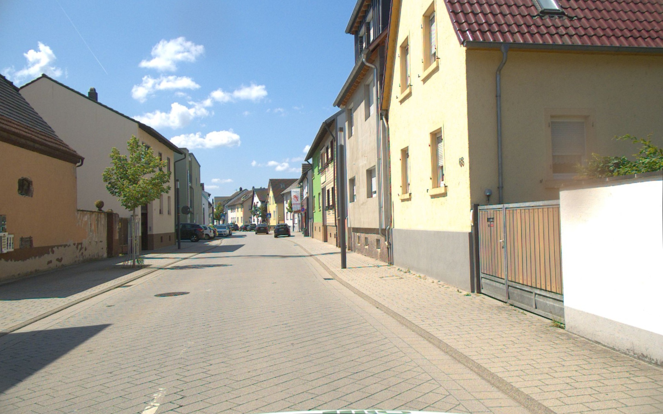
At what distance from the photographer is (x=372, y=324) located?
8.42 meters

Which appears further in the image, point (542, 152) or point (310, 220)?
point (310, 220)

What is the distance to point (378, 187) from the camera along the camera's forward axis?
63.1ft

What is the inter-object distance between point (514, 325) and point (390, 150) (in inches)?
453

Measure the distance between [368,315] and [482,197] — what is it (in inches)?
149

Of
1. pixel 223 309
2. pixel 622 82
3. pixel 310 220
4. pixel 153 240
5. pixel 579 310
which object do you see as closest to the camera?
pixel 579 310

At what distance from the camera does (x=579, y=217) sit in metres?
7.03

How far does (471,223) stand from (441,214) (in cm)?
195

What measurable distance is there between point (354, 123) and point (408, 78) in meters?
8.19

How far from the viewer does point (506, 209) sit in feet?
31.8

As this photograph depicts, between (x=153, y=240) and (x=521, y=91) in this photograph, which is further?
(x=153, y=240)

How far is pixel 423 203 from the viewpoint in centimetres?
1495

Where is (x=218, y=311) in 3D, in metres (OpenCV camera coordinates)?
(-2.09, 1.81, 9.82)

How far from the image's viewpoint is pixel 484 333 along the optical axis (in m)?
7.30

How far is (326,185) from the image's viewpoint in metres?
39.0

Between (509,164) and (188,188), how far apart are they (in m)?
60.2

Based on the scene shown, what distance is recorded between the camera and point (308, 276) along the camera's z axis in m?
16.7

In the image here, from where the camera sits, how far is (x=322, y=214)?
42868 mm

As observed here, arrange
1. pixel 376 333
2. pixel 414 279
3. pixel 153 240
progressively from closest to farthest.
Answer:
1. pixel 376 333
2. pixel 414 279
3. pixel 153 240

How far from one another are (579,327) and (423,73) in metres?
8.88

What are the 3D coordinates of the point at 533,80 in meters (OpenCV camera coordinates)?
(4.13, -2.47, 11.71)

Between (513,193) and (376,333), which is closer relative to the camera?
(376,333)

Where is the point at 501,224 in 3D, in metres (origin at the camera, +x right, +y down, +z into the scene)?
(2.96, 0.36, 10.04)
